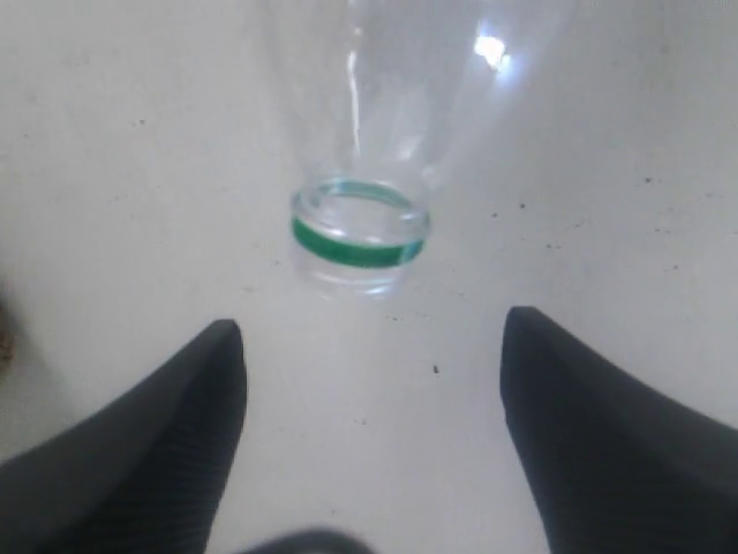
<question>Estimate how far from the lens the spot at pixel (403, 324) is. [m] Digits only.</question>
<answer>0.18</answer>
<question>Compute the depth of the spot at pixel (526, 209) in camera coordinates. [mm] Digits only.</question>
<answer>155</answer>
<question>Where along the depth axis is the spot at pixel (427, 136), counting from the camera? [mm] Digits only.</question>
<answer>152</answer>
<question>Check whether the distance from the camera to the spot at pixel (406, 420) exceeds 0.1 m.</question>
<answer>Yep.</answer>
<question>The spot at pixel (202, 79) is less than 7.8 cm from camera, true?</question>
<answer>Nope.</answer>
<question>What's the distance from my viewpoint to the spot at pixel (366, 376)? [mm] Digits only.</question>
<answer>196</answer>
